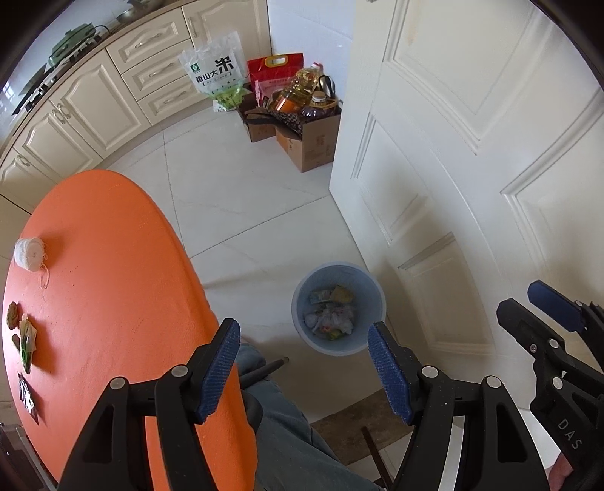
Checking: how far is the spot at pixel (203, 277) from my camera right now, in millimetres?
Somewhere near 916 millimetres.
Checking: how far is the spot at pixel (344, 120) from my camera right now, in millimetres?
Somewhere near 586 millimetres.
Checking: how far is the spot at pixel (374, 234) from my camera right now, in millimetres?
Somewhere near 739 millimetres.
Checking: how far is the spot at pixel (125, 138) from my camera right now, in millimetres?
Somewhere near 1039 millimetres.
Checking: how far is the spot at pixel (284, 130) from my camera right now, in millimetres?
Somewhere near 805 millimetres.
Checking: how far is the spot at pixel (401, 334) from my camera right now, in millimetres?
Somewhere near 801 millimetres.
